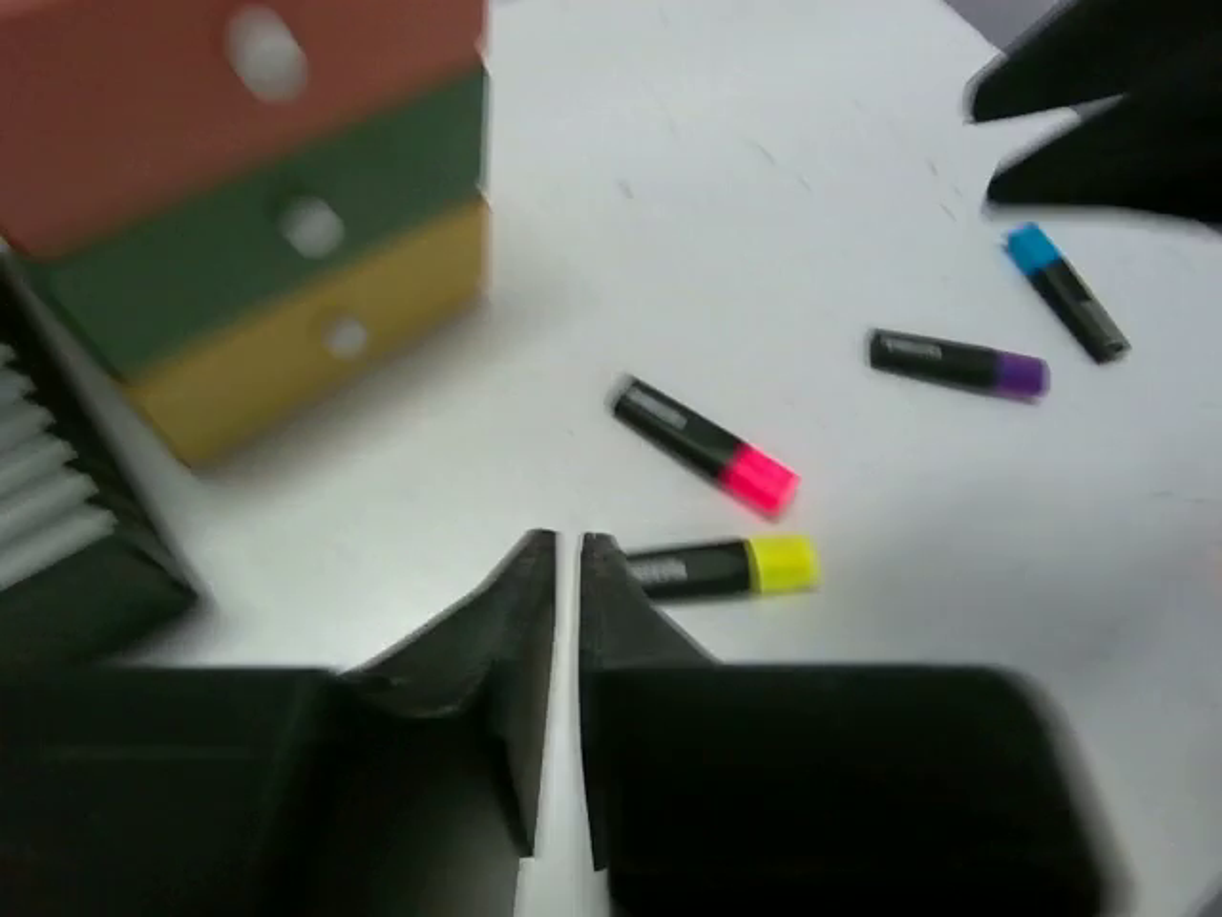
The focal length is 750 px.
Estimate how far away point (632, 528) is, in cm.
37.6
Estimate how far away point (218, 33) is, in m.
0.218
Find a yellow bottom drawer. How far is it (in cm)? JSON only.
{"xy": [312, 339], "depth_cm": 34.6}
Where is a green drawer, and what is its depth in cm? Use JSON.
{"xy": [138, 295], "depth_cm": 26.7}
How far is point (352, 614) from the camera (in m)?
0.338
